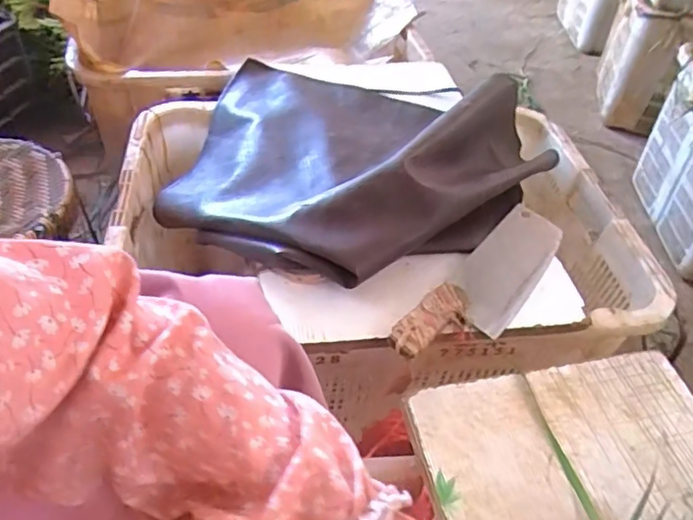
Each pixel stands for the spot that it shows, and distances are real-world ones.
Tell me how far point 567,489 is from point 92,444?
0.39m

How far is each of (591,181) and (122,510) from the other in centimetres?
79.6

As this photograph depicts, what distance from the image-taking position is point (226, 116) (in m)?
0.89

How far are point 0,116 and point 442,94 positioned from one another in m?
1.09

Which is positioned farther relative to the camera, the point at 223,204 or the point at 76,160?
the point at 76,160

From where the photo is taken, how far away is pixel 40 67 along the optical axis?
142.9 cm

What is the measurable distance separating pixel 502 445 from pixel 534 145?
0.65 metres

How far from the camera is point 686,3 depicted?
175.2 cm

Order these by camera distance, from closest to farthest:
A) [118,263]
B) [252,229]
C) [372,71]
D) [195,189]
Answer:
[118,263] → [252,229] → [195,189] → [372,71]

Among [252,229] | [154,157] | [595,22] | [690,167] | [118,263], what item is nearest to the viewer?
[118,263]

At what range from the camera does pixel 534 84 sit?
217.8 cm

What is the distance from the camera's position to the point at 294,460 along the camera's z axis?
304 mm

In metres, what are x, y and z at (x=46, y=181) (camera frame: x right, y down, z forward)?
(-0.469, -0.123, 0.890)

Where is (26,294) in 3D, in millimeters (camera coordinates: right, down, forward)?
(-152, 16, 270)

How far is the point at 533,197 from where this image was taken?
102.9cm

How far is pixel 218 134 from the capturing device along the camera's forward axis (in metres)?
0.88

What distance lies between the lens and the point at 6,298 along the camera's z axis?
0.26m

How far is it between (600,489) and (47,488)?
0.44 m

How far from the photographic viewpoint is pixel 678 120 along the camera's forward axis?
4.540 feet

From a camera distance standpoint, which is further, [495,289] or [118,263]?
[495,289]

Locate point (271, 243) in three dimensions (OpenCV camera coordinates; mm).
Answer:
(-81, -18, 615)

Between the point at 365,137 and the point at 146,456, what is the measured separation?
0.58 meters

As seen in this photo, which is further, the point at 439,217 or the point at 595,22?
the point at 595,22
